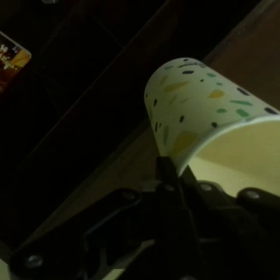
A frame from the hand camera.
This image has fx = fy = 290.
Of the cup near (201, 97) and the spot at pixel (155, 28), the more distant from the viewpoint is the spot at pixel (155, 28).
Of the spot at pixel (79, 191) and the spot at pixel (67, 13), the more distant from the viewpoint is the spot at pixel (67, 13).
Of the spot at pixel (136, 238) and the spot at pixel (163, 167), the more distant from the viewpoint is the spot at pixel (163, 167).
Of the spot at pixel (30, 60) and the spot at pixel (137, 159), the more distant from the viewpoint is the spot at pixel (30, 60).
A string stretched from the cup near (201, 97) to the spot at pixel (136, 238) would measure 9.2 cm.
